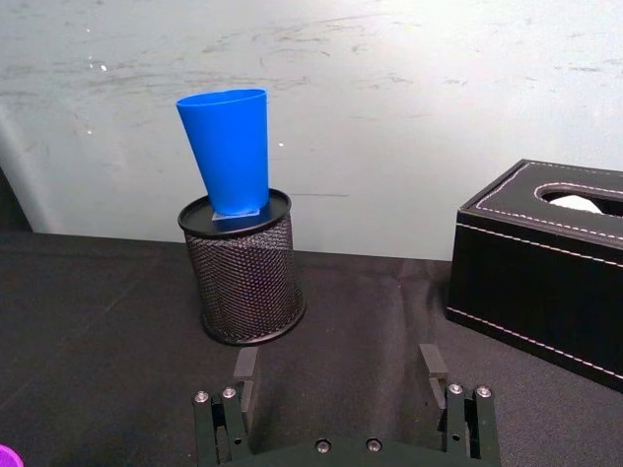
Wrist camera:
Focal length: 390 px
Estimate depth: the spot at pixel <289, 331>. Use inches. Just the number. 12.1
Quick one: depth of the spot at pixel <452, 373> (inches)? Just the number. 10.1
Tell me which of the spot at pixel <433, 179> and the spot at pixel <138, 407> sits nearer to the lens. spot at pixel <138, 407>
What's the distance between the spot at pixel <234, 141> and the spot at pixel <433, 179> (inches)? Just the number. 16.7
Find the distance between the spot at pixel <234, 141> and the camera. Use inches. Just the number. 10.1
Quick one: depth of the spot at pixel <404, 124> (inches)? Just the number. 22.6
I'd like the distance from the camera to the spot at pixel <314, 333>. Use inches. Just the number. 11.9
